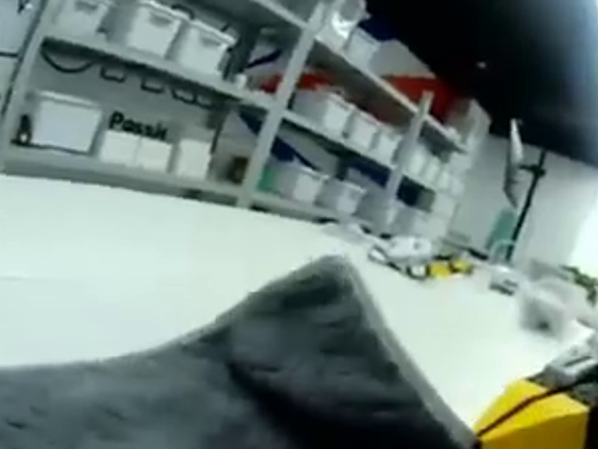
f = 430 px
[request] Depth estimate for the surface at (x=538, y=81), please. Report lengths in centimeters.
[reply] Approximately 393cm.
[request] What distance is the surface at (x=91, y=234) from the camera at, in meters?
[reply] 0.54m from the camera.
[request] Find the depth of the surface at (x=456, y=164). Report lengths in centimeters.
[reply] Maybe 494cm.
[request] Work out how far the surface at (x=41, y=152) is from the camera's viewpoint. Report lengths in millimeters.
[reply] Maybe 1850mm.
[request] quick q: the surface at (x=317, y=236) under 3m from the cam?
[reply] Yes
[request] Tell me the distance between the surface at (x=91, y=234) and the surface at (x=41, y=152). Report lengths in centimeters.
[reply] That's roughly 171cm.
